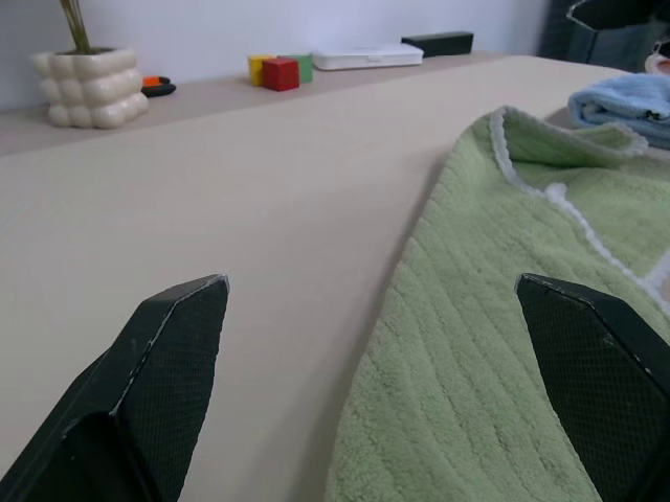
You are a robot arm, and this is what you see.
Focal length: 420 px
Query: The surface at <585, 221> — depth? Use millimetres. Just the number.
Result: 266
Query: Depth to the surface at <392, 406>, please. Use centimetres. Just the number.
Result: 14.8
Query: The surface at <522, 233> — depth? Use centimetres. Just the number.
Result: 24.8
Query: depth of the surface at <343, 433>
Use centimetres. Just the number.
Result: 13.6
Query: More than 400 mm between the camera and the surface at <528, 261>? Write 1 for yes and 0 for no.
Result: 0
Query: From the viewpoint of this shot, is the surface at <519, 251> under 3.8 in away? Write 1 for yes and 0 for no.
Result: 0
